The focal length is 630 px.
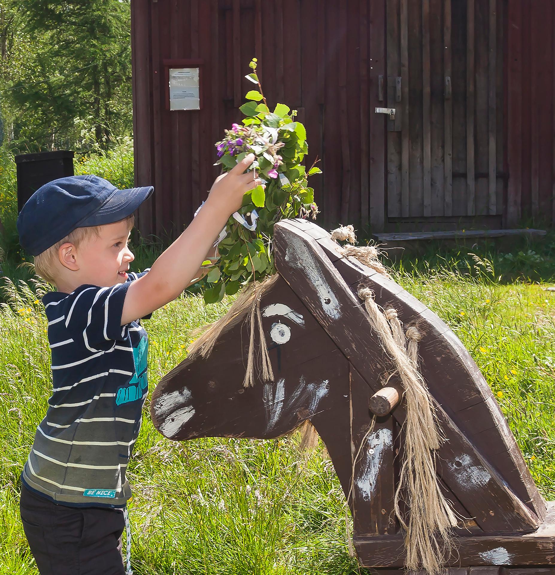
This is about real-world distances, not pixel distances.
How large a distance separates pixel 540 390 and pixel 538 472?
601 millimetres

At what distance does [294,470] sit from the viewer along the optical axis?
2.56 metres

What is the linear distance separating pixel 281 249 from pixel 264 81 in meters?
6.03

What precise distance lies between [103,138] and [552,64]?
25.3 feet

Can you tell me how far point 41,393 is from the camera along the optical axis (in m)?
3.15

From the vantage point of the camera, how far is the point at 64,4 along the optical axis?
14672mm

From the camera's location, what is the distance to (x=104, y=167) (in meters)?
9.96

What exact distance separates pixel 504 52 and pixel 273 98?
2.66m

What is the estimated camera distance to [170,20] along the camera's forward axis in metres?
6.86

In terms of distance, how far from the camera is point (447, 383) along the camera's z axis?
1312mm

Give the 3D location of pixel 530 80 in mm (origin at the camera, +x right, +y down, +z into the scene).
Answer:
(2881, -2365, 7242)

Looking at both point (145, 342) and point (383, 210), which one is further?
point (383, 210)

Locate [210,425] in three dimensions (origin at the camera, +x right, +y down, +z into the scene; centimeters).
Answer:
(-16, 32, 149)

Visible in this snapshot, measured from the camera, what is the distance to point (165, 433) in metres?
1.51

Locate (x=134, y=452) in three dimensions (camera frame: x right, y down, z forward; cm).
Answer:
(-64, 74, 287)

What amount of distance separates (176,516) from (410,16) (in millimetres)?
6265

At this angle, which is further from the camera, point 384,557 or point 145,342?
point 145,342

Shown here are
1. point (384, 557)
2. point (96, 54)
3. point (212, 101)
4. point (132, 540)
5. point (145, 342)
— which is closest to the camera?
point (384, 557)

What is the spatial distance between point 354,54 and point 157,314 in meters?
4.17

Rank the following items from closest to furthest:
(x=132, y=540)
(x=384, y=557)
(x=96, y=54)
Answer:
(x=384, y=557) < (x=132, y=540) < (x=96, y=54)

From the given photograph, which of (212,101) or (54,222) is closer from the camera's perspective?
(54,222)

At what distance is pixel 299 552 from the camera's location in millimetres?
2172

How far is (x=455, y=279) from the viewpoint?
168 inches
